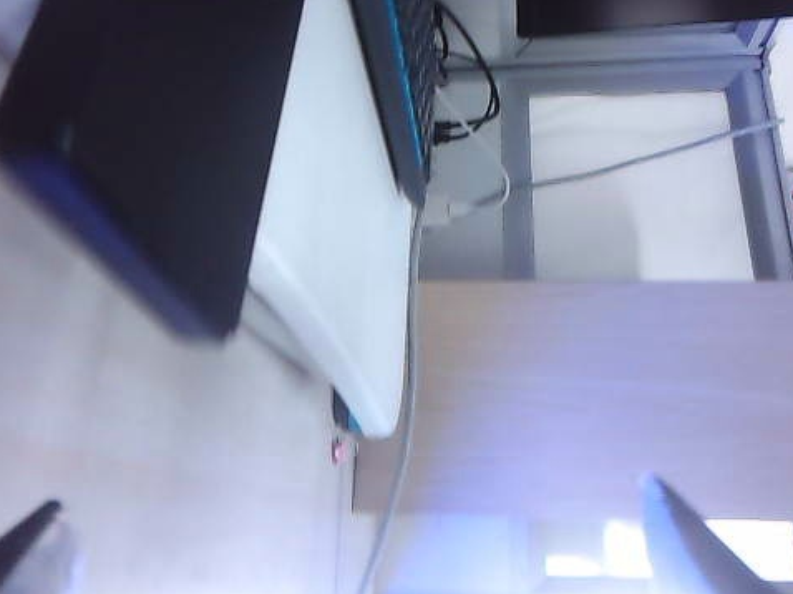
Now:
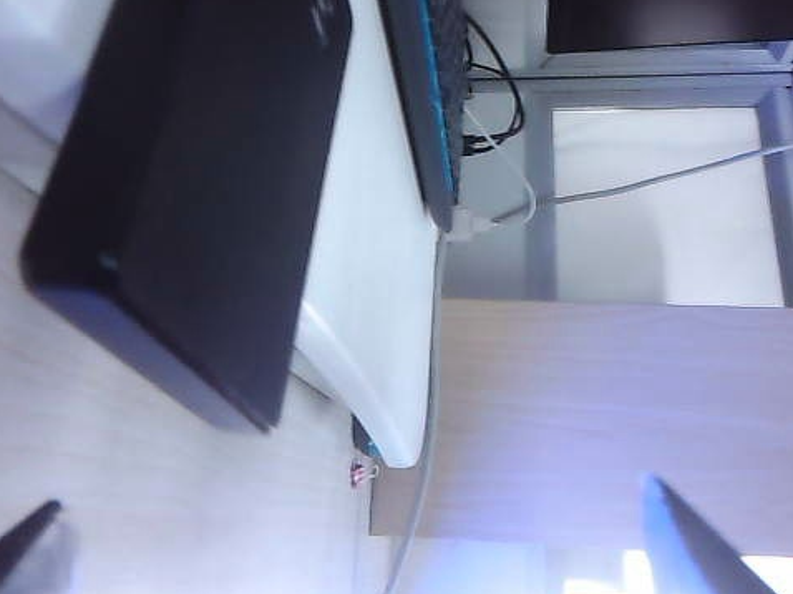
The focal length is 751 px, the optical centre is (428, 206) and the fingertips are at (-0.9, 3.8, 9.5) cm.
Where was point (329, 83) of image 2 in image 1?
[282, 29]
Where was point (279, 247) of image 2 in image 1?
[232, 170]
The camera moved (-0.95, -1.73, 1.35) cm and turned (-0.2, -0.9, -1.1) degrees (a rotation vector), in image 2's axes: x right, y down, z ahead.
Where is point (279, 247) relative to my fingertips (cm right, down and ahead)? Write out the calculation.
Match in image 1: (232, 170)
Lens distortion: small
Without the rotation = (232, 170) rotated by (0.2, 0.9, 1.1) degrees = (245, 164)
Shift in y = 164 - 247 = -83 px
Pixels from centre = 164 - 206 = -42 px
Depth = (focal length * move down - pixels from centre * move ahead) / shift = (751 * (-1.73) - (-42) * 1.35) / (-83) = (-1299.23 - (-56.7)) / (-83) = -1242.53 / (-83) = 15.0 cm
Right of the camera = (x - centre x) * depth / focal length = (279 - 428) * 15.0 / 751 = -3.0 cm
Down from the camera = (y - centre y) * depth / focal length = (247 - 206) * 15.0 / 751 = 0.8 cm
From the fingertips = (right, down, depth) - fingertips = (-3.0, 0.8, 15.0) - (-0.9, 3.8, 9.5) = (-2.1, -3.0, 5.5) cm
Between the fingers? no
